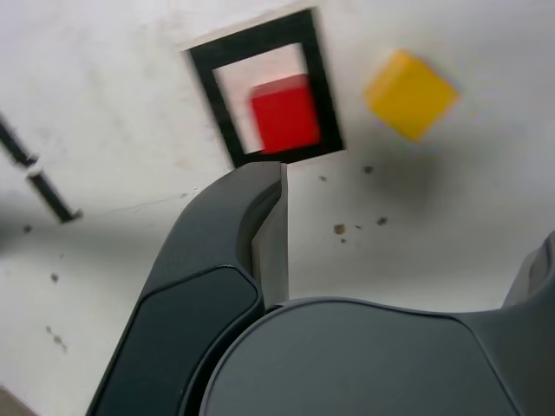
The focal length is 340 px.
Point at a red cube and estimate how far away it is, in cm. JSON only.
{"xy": [284, 115], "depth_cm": 23.1}
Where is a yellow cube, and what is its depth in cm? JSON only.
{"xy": [410, 93], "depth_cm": 23.4}
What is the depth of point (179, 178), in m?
0.300
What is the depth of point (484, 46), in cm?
23.1
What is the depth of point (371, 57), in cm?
24.0
